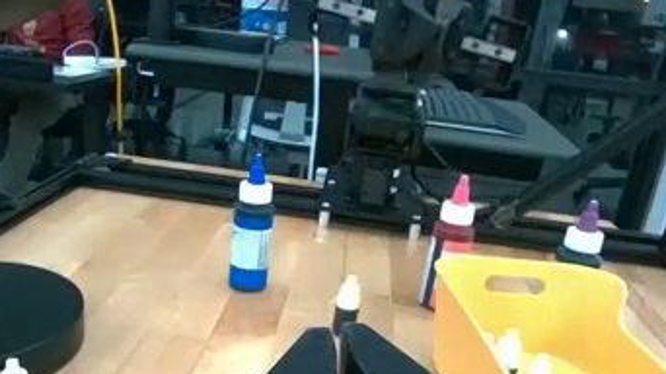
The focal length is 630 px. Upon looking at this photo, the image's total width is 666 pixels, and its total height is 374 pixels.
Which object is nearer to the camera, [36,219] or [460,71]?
[460,71]

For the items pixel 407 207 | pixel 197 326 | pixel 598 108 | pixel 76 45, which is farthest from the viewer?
pixel 598 108

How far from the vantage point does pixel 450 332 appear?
1.365 feet

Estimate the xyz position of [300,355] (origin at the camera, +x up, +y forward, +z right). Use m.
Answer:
(-0.024, 0.089, -0.005)

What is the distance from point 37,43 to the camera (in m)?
1.837

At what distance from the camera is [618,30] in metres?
2.886

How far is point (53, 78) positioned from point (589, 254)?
1.417 meters

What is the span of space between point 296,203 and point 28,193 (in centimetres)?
30.6

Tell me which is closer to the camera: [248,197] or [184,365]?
[184,365]

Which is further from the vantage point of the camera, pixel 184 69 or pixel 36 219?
pixel 184 69

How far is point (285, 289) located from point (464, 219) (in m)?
0.167

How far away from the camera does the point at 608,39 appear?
289.7cm

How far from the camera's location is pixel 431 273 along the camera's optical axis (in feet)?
1.848

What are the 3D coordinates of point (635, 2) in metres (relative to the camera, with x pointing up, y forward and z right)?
(0.774, 2.853, 1.279)

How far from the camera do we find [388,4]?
0.523 meters

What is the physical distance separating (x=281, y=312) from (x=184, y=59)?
0.649 metres

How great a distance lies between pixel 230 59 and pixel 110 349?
71.6cm

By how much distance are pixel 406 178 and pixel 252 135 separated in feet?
2.256

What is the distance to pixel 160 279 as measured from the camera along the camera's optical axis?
0.541m

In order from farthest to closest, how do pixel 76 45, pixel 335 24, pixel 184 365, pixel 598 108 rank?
pixel 598 108 → pixel 76 45 → pixel 335 24 → pixel 184 365

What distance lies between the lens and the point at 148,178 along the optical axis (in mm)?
776

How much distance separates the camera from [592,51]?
2915 millimetres

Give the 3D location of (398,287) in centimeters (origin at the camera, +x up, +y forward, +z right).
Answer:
(-9.7, 60.4, 6.1)
